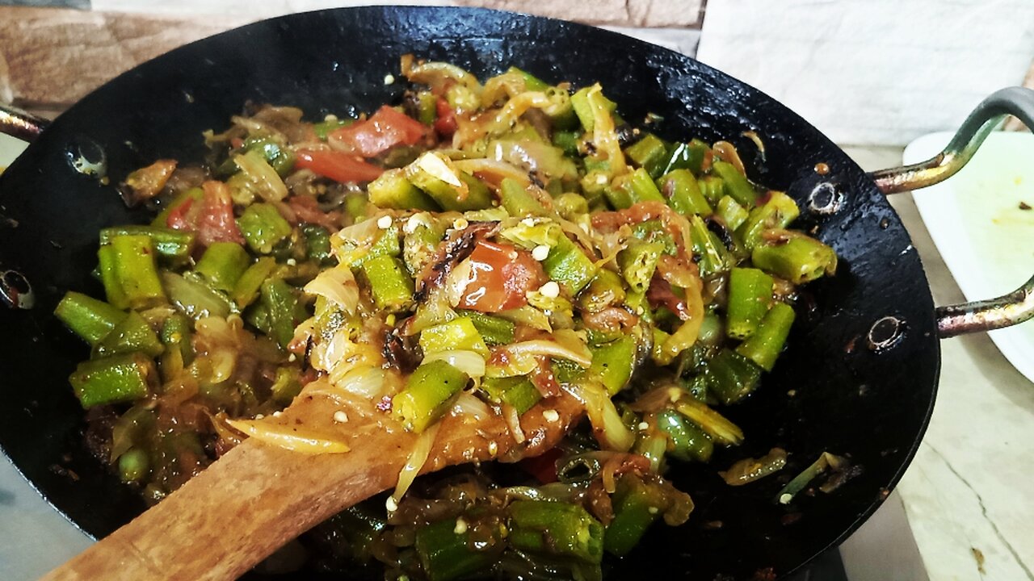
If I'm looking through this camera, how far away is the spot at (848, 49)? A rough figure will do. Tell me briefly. It's about 0.42 m away.
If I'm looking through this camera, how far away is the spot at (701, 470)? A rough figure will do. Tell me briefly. It's about 0.28 m away.
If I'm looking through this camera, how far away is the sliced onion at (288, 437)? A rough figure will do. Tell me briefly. It's about 0.23 m away.
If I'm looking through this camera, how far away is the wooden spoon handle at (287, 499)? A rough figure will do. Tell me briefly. It's about 0.22 m away.
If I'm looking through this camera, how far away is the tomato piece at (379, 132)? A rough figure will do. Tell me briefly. It's about 0.35 m away.
